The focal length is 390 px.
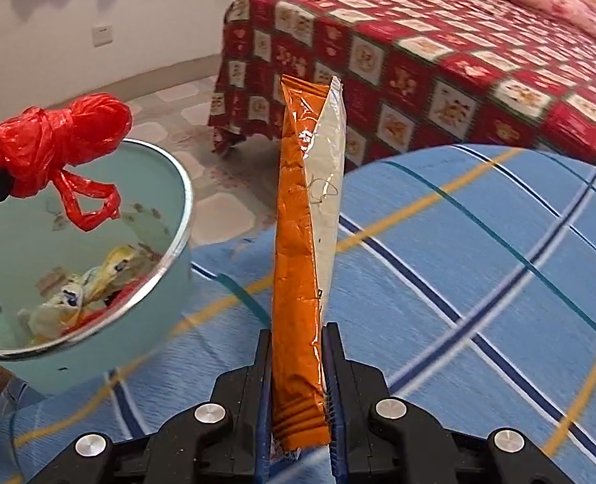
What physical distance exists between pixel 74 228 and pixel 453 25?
874 millimetres

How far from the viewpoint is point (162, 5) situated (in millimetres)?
1444

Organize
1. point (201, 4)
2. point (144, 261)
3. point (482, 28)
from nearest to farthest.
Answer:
1. point (144, 261)
2. point (482, 28)
3. point (201, 4)

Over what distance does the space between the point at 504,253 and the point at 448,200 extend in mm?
55

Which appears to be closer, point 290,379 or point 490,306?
point 290,379

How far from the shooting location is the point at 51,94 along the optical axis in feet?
4.468

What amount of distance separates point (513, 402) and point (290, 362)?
0.139 meters

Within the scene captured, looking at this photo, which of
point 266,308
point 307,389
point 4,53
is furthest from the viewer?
point 4,53

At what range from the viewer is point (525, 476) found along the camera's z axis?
0.052 meters

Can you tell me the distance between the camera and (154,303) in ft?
0.693

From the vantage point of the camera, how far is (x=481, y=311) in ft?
0.646

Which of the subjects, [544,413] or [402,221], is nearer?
[544,413]

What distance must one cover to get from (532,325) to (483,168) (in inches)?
5.67

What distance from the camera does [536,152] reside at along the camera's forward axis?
318mm

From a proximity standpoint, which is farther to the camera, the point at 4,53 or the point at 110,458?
the point at 4,53

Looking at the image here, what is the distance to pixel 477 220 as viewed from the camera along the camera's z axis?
245 mm

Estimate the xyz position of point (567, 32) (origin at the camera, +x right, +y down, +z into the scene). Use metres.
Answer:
(1.139, -0.878, 1.161)

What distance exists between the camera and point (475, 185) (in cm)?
27.1

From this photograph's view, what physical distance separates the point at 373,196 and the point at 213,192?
1.004m

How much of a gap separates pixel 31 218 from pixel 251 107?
0.835 m

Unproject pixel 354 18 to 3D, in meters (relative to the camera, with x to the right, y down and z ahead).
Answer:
(0.113, -0.442, 0.674)

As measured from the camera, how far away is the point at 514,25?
1.009m

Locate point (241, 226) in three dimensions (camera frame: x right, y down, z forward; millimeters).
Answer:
(-160, -45, 1097)
